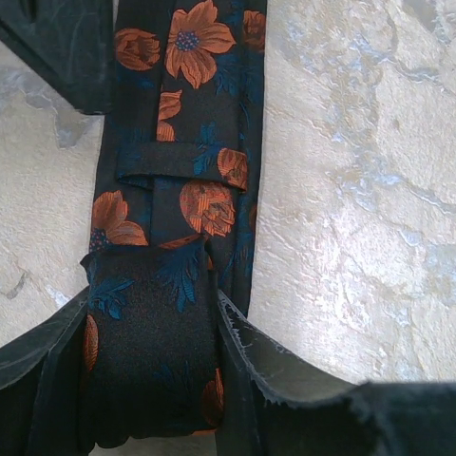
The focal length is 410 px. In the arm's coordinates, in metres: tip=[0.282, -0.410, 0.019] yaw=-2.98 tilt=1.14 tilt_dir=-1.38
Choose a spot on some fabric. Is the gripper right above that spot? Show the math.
Fabric: at (178, 178)
Where the gripper would land: (156, 297)
Error right in the image ≈ 0.007 m
Error up in the image ≈ 0.045 m
Image right, in the arm's axes = (cos(yaw), sin(yaw)) = (cos(-2.98), sin(-2.98)) = (-0.987, -0.161)
Image up, in the arm's axes = (-sin(yaw), cos(yaw)) = (0.161, -0.987)
Move = error right * image right + error up * image up = 0.007 * (-0.987, -0.161) + 0.045 * (0.161, -0.987) = (0.000, -0.046) m
Target = tip + move = (0.282, -0.410) + (0.000, -0.046) = (0.282, -0.456) m
Distance to move = sqrt(0.000^2 + (-0.046)^2) = 0.046 m
Lined up (within 0.02 m)? 0.046 >= 0.02, so no
